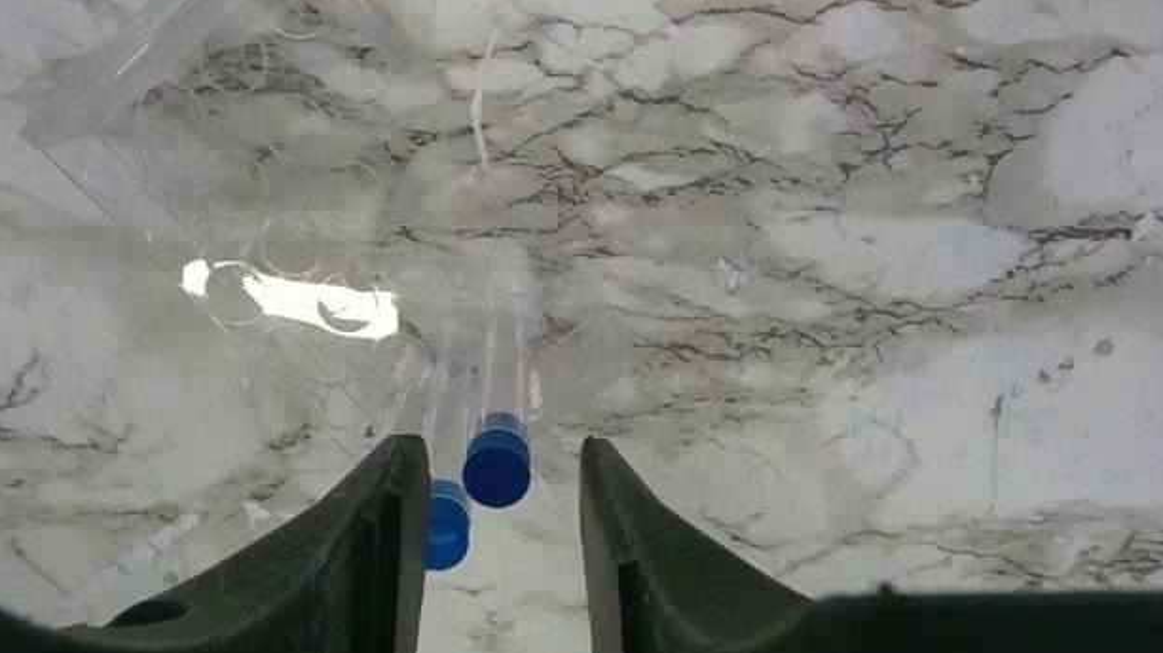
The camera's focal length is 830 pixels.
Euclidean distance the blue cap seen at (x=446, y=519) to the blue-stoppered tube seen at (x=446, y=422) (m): 0.087
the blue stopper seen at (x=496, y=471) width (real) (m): 0.012
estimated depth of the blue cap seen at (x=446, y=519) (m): 0.161
